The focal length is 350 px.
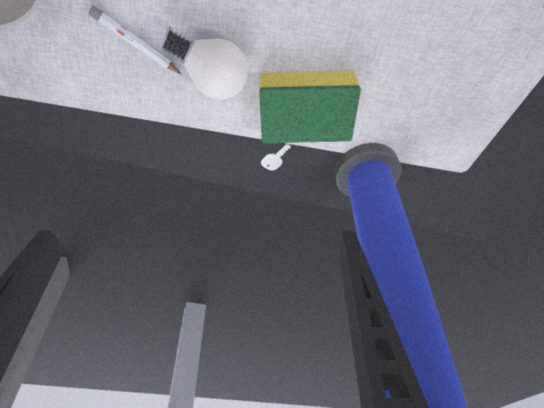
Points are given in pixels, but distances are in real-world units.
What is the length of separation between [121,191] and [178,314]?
1.290m

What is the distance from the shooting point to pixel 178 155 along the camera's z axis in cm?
48.9

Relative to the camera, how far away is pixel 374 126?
0.456 meters

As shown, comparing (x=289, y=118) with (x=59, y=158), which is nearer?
(x=289, y=118)

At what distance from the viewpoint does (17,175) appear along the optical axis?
1652mm

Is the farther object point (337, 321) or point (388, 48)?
point (337, 321)

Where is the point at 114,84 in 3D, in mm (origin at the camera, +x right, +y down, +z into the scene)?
(-182, -138, 410)

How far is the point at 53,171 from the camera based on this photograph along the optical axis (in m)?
1.636

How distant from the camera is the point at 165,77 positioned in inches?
15.95

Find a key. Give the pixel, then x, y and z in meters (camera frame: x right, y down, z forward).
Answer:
(274,158), at (0.003, -0.063, 0.490)

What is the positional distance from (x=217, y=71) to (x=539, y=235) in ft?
7.655

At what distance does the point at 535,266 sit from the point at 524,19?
243.5 centimetres

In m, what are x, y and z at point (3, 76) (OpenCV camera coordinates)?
(-0.303, -0.145, 0.401)

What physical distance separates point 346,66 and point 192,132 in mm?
206

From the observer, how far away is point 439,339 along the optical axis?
0.278 m

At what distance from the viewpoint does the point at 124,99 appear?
42.5 centimetres

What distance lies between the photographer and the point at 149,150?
481mm

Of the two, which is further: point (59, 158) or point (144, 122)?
point (59, 158)

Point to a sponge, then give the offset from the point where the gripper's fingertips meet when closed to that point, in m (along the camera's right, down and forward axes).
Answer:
[308,106], offset (0.062, -0.118, 0.282)

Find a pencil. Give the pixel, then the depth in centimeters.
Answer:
(131,38), 36.3 centimeters

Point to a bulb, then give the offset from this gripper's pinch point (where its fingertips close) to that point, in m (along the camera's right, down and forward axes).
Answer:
[210, 64], offset (-0.037, -0.145, 0.232)
